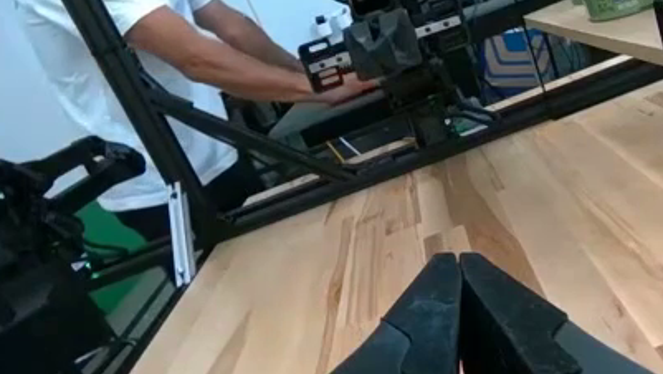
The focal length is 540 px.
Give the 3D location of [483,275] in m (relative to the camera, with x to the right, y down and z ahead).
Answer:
(0.026, 0.015, 0.091)

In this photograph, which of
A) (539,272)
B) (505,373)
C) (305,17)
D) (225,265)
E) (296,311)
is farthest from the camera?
(305,17)

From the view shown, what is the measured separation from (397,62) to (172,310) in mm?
395

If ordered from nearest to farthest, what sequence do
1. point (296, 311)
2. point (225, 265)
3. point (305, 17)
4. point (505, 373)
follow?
point (505, 373), point (296, 311), point (225, 265), point (305, 17)

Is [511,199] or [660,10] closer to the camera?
[660,10]

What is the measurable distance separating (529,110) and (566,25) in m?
0.251

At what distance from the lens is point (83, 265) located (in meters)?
0.904

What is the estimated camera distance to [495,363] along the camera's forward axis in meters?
0.073

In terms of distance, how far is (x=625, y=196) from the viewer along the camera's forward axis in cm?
44.9

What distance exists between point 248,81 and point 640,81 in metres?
0.580

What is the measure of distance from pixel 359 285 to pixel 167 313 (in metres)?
0.268

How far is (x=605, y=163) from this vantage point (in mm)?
526

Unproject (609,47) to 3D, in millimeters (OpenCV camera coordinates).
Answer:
(215, -109, 388)

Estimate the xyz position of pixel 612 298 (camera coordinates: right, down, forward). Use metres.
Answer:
(0.191, 0.077, 0.341)

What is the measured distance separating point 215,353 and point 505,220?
30.2cm

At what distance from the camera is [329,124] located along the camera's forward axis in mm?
1105

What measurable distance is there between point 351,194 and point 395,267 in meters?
0.269

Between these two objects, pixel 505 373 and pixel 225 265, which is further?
pixel 225 265

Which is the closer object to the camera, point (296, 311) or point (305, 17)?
point (296, 311)

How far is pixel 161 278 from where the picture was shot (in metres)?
0.854

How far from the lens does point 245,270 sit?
68.7 cm

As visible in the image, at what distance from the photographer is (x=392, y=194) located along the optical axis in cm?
71.0

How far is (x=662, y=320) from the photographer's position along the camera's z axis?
30.5cm
